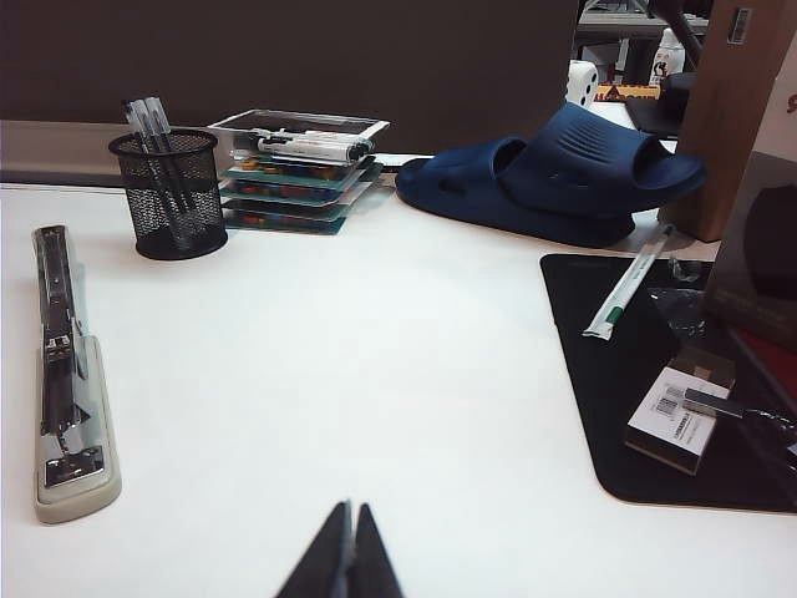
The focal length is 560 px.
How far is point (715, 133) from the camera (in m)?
0.54
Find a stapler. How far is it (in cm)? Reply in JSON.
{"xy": [79, 480], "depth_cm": 28.1}
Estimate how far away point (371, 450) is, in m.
0.31
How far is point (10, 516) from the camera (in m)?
0.27
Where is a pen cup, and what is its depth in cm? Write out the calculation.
Pixel: (169, 186)
Opposite edges: (164, 152), (175, 260)
Apparent size = √((175 - 164)² + (260 - 152)²) = 109 px
Actual size ≈ 9.7 cm
Depth = focal length · actual size / apparent size = 560 · 9.7 / 109 = 49.8 cm
